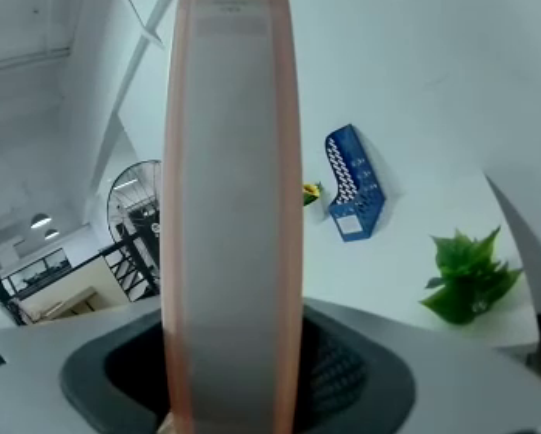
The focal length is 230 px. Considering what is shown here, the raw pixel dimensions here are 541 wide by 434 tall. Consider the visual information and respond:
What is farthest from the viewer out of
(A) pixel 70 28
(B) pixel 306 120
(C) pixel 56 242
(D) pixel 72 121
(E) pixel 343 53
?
(C) pixel 56 242

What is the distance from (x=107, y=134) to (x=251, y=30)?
2.80 m

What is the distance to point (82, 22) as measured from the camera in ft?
4.46

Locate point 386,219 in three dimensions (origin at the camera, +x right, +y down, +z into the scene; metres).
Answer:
(0.396, 0.015, 0.778)

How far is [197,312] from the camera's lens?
7.0 cm

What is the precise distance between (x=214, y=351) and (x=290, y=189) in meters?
0.06

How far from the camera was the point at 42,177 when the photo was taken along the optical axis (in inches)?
141.99

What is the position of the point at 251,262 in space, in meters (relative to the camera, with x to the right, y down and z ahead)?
(-0.006, 0.015, 0.074)

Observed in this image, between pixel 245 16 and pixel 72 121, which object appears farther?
pixel 72 121

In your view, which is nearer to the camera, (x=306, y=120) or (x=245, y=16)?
(x=245, y=16)

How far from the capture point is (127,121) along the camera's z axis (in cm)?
172.1

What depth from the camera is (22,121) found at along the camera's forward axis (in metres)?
2.29

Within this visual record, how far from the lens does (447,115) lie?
0.59m

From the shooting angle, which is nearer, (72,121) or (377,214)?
(377,214)

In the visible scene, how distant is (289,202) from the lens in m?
0.08

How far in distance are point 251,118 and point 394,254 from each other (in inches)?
35.64

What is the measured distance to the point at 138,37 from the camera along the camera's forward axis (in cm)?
106.5

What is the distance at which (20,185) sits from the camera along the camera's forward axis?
3.27 metres

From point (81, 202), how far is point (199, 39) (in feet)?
20.58

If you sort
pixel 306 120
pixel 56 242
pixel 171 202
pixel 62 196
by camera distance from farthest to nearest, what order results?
pixel 56 242 → pixel 62 196 → pixel 306 120 → pixel 171 202

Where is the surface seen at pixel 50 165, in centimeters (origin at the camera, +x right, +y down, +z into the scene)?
(-452.5, -93.9, 350.8)

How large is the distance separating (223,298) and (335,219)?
66.0 centimetres

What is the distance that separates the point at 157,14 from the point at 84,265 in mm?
2551
